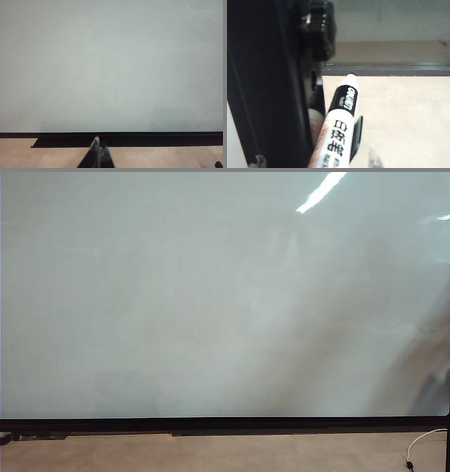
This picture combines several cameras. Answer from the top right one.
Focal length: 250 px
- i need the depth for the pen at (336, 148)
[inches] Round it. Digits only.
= 4
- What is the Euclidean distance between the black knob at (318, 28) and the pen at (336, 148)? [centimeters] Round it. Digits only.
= 5
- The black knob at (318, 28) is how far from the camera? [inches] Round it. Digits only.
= 3
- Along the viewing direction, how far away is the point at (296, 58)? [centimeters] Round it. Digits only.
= 8
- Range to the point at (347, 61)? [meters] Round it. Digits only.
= 1.87
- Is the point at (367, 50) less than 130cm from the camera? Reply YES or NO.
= NO
